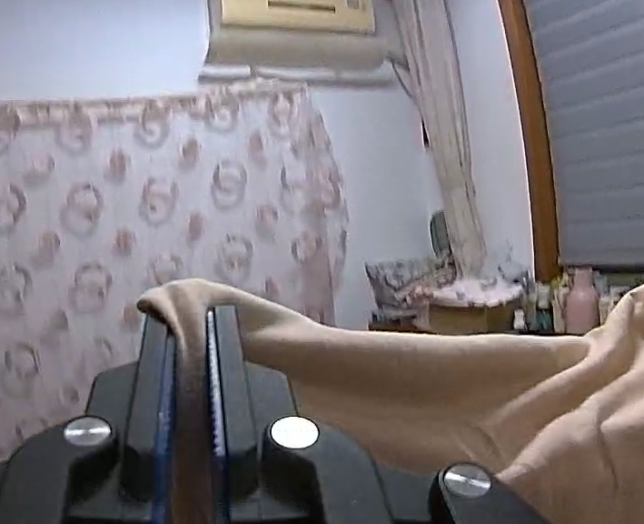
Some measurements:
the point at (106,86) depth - 2.13 m
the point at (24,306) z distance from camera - 2.00 m
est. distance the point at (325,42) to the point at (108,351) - 1.67 m
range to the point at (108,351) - 2.18 m
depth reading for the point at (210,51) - 2.22 m
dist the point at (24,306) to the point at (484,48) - 2.32 m
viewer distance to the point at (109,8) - 2.12 m
